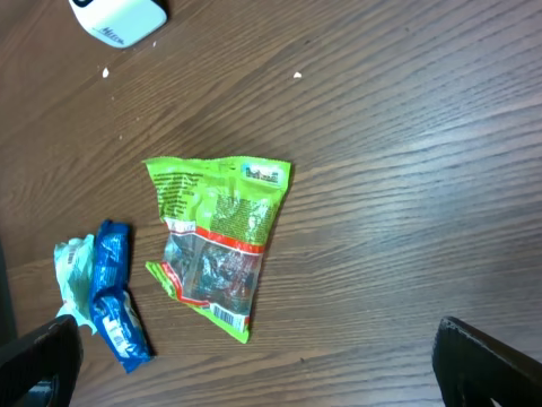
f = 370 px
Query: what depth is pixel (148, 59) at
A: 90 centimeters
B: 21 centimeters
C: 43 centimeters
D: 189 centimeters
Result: C
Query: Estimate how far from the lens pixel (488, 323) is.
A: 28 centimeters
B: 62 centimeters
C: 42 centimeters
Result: A
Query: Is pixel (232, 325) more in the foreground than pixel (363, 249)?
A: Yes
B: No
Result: B
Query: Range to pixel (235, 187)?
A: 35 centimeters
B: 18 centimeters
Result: A
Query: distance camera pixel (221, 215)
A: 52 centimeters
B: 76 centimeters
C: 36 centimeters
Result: C
